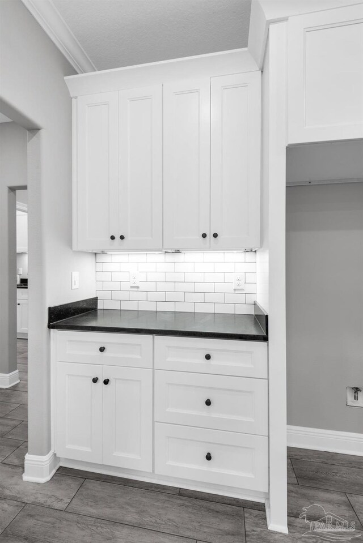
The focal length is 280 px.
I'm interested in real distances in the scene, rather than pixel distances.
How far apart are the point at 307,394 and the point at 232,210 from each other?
148 cm

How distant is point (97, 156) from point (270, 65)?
4.08ft

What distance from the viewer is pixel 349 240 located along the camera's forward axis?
2039 mm

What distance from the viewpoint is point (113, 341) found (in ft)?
5.84

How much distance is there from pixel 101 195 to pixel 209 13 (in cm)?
133

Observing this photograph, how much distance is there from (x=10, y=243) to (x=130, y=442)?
266cm

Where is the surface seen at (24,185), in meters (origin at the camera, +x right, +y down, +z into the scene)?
(-1.72, -0.95, 3.12)

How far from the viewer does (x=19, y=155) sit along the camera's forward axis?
121 inches

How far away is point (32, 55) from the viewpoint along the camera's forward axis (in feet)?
5.60

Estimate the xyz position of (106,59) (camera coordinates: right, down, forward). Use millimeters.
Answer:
(-572, -1627, 2176)

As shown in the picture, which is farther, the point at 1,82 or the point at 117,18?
the point at 117,18

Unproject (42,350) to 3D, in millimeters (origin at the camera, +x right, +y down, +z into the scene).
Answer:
(-903, 511, 1840)

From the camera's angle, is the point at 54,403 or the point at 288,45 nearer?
the point at 288,45

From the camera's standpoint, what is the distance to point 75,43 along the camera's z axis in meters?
2.00

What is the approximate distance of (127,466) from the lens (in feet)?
5.70

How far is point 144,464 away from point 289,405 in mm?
1143

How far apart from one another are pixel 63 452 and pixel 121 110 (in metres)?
2.34

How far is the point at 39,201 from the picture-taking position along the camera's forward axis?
1.83 m

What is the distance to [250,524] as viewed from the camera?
146 centimetres

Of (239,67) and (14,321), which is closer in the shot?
(239,67)

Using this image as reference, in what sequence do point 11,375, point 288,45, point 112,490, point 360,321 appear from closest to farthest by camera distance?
1. point 288,45
2. point 112,490
3. point 360,321
4. point 11,375

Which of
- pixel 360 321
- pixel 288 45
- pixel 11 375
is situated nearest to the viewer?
pixel 288 45

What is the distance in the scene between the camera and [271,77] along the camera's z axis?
1418mm
